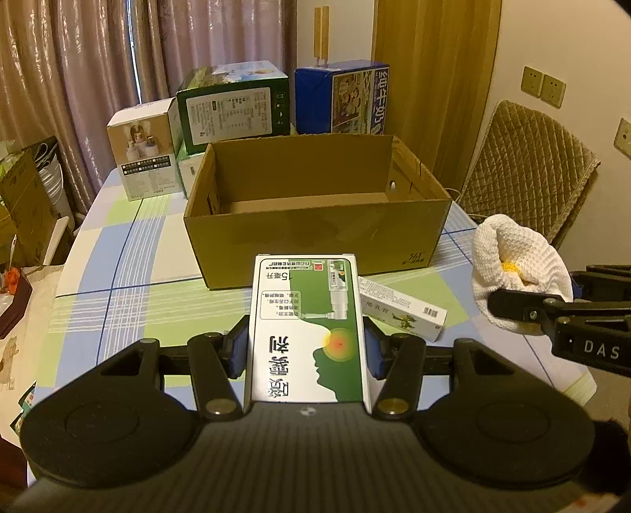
Of point x=231, y=193 and point x=222, y=22, nearest the camera position is point x=231, y=193.
The camera is separated from point x=123, y=73 by 1.05 m.
The estimated depth of point x=167, y=163 from the camera is 0.53 m.
The actual distance between point x=453, y=29 and point x=222, y=22 is close to 1.04 m.
Of point x=502, y=378 and point x=404, y=155, the one farther from the camera is point x=404, y=155.
The segment joining point x=167, y=163 and point x=502, y=378 has a length of 0.62 m.
Point x=453, y=29 is at a depth of 0.63 m.
